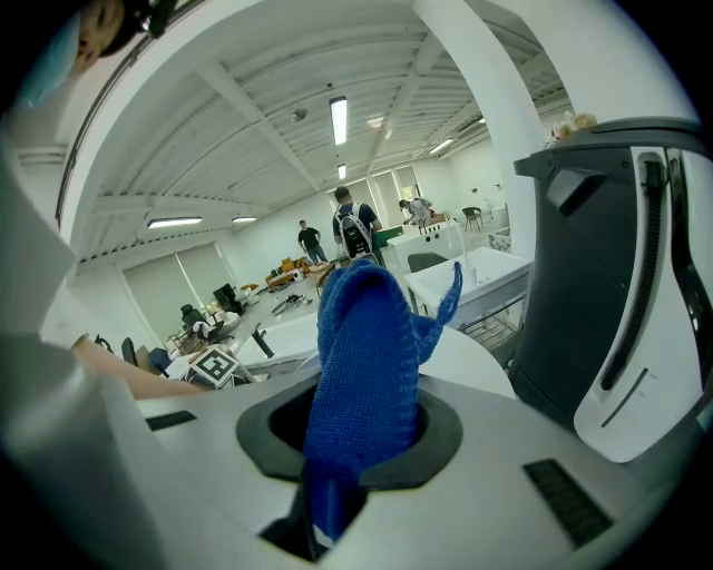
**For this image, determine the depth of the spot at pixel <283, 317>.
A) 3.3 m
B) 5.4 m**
A

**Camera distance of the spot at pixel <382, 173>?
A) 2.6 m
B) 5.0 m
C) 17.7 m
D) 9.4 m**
B

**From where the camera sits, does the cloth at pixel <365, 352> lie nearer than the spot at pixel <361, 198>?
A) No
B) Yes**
B

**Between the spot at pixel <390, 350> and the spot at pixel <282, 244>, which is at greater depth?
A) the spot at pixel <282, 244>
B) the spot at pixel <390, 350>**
A

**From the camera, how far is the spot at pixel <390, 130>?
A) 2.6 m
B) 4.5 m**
A

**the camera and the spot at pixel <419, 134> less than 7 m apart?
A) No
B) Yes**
B

